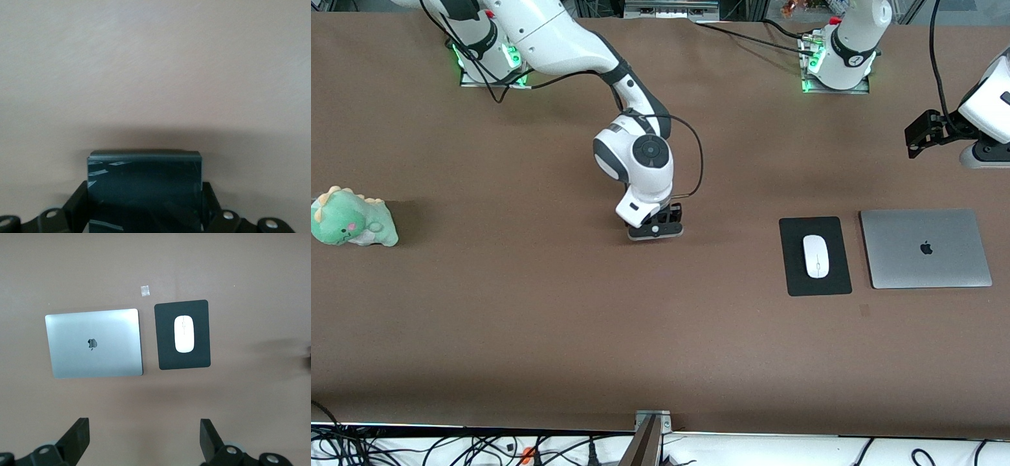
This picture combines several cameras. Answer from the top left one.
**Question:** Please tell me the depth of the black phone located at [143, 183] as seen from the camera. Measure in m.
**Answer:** 0.137 meters

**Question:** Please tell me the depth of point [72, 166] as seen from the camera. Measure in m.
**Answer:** 0.156 meters

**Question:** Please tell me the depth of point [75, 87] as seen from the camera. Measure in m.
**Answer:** 0.152 meters

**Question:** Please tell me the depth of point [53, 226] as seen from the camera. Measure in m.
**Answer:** 0.104 meters

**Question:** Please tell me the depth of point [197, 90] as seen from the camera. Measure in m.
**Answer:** 0.153 meters

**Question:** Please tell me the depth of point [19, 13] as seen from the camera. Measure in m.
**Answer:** 0.147 meters

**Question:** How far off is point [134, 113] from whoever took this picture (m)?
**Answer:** 0.154 meters

